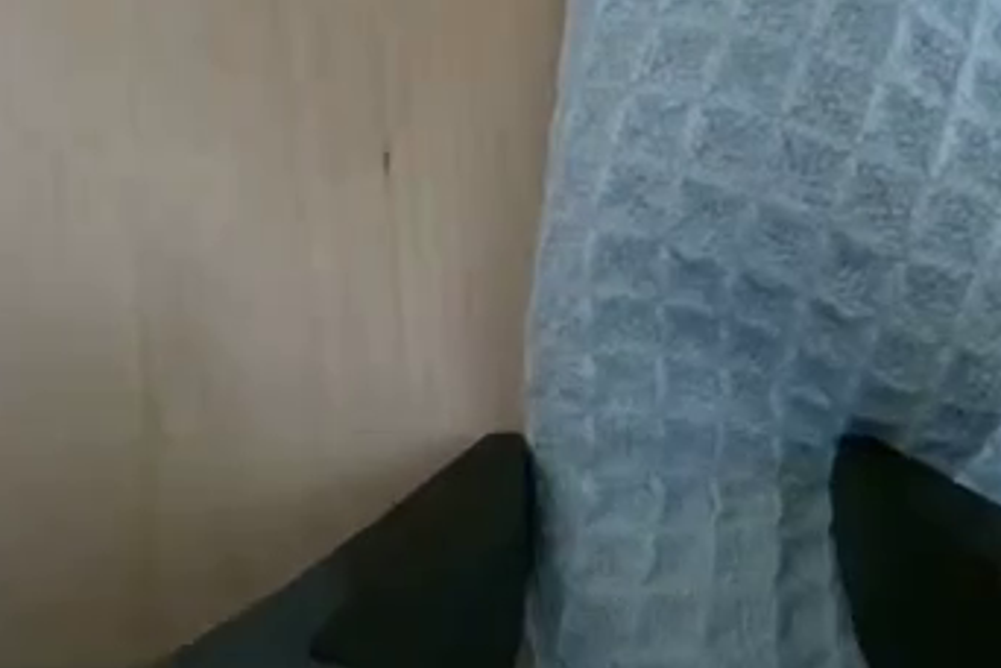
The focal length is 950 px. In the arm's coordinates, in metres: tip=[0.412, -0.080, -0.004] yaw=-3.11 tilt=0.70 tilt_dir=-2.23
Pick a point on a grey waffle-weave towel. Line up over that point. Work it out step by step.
Grey waffle-weave towel: pixel (897, 229)
Going straight down, the gripper lands at: (674, 492)
Error right in the image ~ 0.010 m
Error up in the image ~ 0.027 m
Image right, in the arm's axes = (cos(yaw), sin(yaw)) = (cos(-3.11), sin(-3.11)) = (-1.000, -0.032)
Image up, in the arm's axes = (-sin(yaw), cos(yaw)) = (0.032, -1.000)
Move = error right * image right + error up * image up = 0.010 * (-1.000, -0.032) + 0.027 * (0.032, -1.000) = (-0.009, -0.027) m
Goal = tip + move = (0.412, -0.080) + (-0.009, -0.027) = (0.403, -0.107) m
Length of the move = sqrt((-0.009)**2 + (-0.027)**2) = 0.028 m
Lined up already (within 0.02 m)? 0.028 >= 0.02, so no
